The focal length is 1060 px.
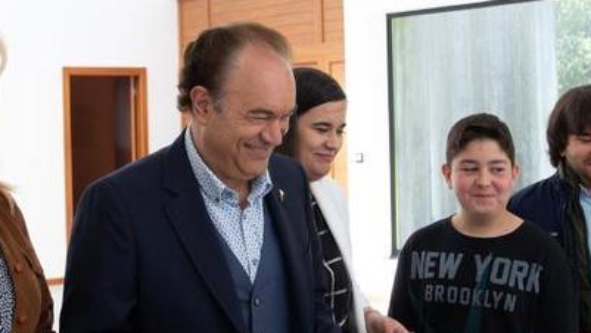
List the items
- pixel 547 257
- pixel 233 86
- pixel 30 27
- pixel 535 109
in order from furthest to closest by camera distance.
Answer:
1. pixel 30 27
2. pixel 535 109
3. pixel 547 257
4. pixel 233 86

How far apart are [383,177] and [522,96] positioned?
5.16 feet

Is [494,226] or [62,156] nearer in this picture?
[494,226]

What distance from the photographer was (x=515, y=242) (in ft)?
8.51

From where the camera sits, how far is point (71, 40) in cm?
1108

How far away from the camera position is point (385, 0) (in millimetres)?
9385

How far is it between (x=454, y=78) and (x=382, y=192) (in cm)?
125

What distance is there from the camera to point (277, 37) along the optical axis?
2.03 metres

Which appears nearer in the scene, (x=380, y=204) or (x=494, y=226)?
(x=494, y=226)

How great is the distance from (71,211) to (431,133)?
406 cm

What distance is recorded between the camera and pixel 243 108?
1.94 meters

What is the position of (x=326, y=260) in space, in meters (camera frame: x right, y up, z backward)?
(0.07, -0.21, -2.40)

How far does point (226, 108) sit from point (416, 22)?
24.8ft

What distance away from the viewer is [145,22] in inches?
459

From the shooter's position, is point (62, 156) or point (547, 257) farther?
point (62, 156)

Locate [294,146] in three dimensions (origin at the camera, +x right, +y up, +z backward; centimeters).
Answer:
(0, 5, -258)

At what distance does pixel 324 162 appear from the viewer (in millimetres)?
2567

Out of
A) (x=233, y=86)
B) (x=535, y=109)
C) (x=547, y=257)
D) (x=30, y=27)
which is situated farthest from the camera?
(x=30, y=27)

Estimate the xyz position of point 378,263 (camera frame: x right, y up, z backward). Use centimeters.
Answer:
(75, -88, -969)

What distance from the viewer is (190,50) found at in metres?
2.04

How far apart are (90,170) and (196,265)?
1000 cm

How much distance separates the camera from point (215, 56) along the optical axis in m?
1.96

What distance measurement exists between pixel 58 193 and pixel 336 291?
29.5 ft
